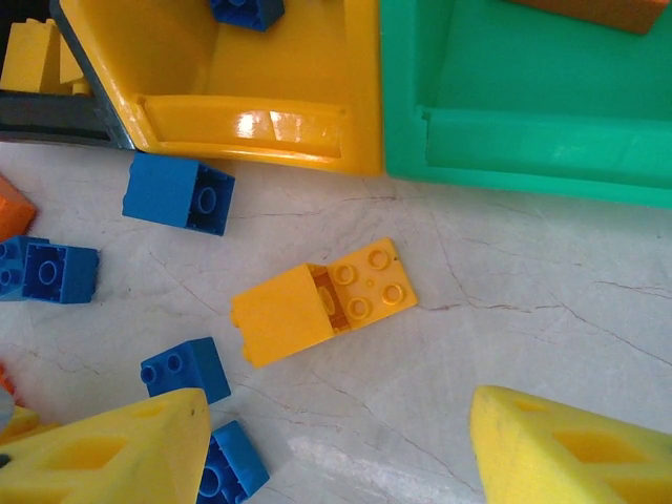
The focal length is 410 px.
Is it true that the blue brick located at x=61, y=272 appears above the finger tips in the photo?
yes
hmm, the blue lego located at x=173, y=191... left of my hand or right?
left
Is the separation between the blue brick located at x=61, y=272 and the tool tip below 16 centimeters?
no
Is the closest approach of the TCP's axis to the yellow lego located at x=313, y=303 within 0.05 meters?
yes
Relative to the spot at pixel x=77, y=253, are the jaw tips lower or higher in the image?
lower
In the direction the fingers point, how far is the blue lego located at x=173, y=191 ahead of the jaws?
around 11.5 centimeters
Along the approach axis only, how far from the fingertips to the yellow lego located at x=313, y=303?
around 7.0 centimeters
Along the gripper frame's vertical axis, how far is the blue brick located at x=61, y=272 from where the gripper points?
down by 3.7 centimeters
